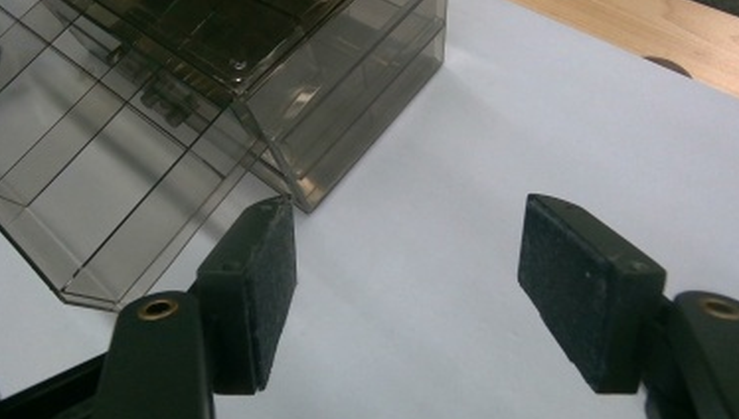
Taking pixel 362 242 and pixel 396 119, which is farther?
pixel 396 119

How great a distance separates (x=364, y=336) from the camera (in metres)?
0.215

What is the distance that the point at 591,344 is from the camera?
0.076 m

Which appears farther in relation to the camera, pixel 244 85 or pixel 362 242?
pixel 362 242

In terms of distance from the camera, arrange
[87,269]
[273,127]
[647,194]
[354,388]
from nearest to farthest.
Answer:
[87,269] < [273,127] < [354,388] < [647,194]

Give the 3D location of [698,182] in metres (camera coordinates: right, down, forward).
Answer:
(0.176, -0.014, 0.226)

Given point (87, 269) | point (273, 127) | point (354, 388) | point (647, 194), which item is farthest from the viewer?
point (647, 194)

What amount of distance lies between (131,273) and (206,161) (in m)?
0.051

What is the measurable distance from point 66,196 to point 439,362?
24.7cm

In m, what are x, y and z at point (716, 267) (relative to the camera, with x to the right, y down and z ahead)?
(0.170, 0.029, 0.207)

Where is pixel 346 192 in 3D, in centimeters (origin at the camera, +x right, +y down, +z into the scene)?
(-1.3, -1.0, 24.8)

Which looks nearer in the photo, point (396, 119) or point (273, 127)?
point (273, 127)

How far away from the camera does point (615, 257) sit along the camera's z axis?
0.072 m

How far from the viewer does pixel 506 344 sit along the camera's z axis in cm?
20.5

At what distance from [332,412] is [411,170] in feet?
0.437

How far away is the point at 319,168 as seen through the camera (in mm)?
223

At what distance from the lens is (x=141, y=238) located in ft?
0.520

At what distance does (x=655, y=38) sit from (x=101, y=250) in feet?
1.150

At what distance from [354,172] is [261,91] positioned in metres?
0.103

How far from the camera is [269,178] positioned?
248 millimetres

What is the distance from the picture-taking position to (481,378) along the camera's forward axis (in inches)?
7.90

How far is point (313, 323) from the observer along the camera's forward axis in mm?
221

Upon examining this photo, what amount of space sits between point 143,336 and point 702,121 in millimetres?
293
